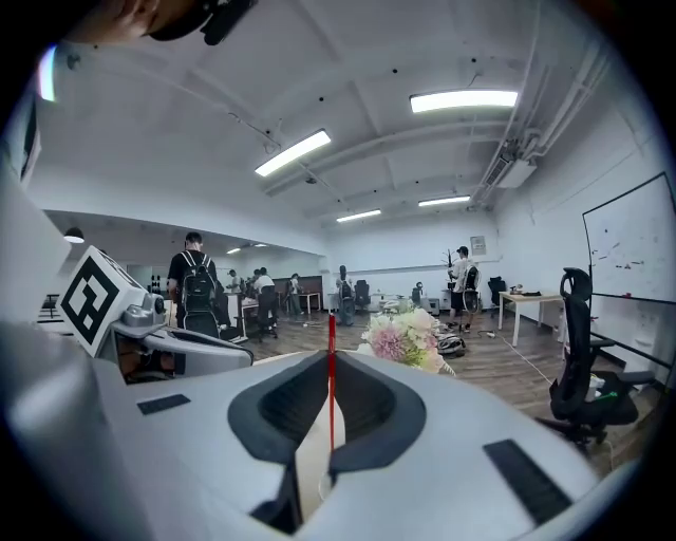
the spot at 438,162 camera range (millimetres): 2504
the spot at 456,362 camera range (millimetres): 1604
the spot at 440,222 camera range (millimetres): 4017
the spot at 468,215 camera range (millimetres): 3662
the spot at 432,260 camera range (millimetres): 4119
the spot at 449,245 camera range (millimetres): 3919
